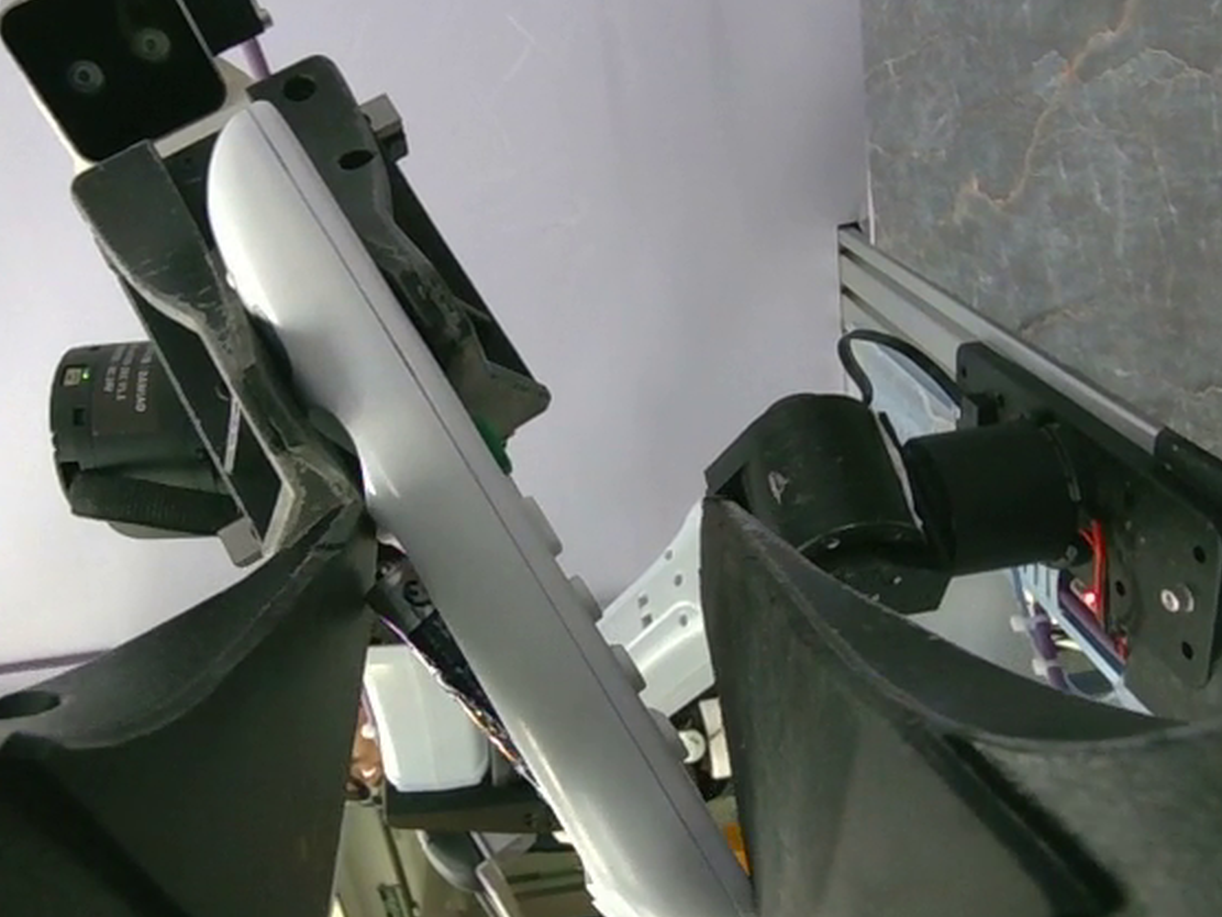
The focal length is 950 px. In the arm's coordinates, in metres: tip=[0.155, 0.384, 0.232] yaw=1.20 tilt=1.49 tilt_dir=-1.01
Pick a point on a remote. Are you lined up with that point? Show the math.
Remote: at (390, 399)
Spot straight below the gripper: right of the image
Offset right in the image ≈ -0.025 m
Offset up in the image ≈ 0.012 m
Image right, in the arm's axes = (cos(yaw), sin(yaw)) = (cos(1.20), sin(1.20)) = (0.362, 0.932)
Image up, in the arm's axes = (-sin(yaw), cos(yaw)) = (-0.932, 0.362)
Move = offset right * image right + offset up * image up = -0.025 * (0.362, 0.932) + 0.012 * (-0.932, 0.362) = (-0.020, -0.019) m
Target = tip + move = (0.155, 0.384) + (-0.020, -0.019) = (0.135, 0.365) m
Distance to move = sqrt((-0.020)^2 + (-0.019)^2) = 0.028 m
Lined up (within 0.02 m)? 0.028 >= 0.02, so no
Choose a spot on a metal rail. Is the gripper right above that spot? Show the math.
Metal rail: at (987, 326)
Spot straight below the gripper: right of the image
Offset right in the image ≈ 0.051 m, ignoring height (the point only appears left of the landing spot because of the viewpoint)
Offset up in the image ≈ -0.327 m
Image right, in the arm's axes = (cos(yaw), sin(yaw)) = (cos(1.20), sin(1.20)) = (0.362, 0.932)
Image up, in the arm's axes = (-sin(yaw), cos(yaw)) = (-0.932, 0.362)
Move = offset right * image right + offset up * image up = 0.051 * (0.362, 0.932) + (-0.327) * (-0.932, 0.362) = (0.323, -0.071) m
Target = tip + move = (0.155, 0.384) + (0.323, -0.071) = (0.478, 0.313) m
Distance to move = sqrt(0.323^2 + (-0.071)^2) = 0.331 m
Lined up (within 0.02 m)? 0.331 >= 0.02, so no
